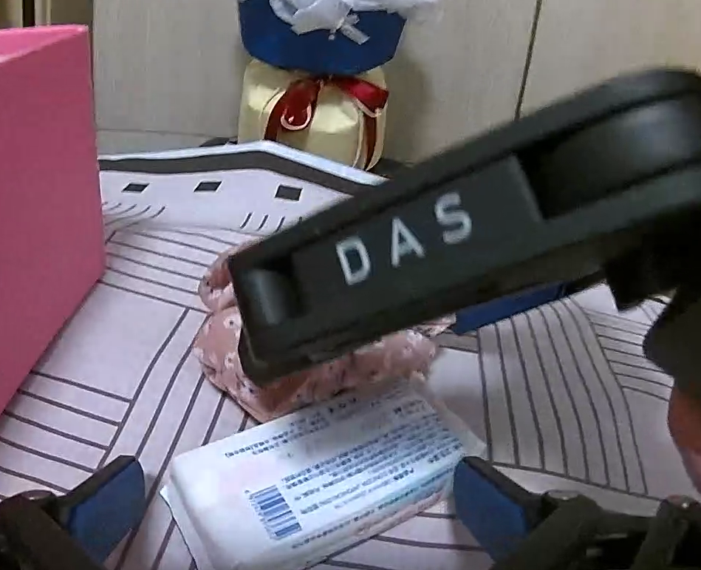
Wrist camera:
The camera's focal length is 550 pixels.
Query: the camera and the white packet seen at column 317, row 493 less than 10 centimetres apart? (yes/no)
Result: no
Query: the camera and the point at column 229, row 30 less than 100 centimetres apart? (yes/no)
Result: yes
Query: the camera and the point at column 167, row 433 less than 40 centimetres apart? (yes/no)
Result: yes
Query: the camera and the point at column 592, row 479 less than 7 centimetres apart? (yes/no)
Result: no
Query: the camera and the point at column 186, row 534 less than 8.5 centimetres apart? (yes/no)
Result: no
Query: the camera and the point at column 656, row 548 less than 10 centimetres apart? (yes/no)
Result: yes
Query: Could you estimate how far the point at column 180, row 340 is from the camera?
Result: 21.4 centimetres
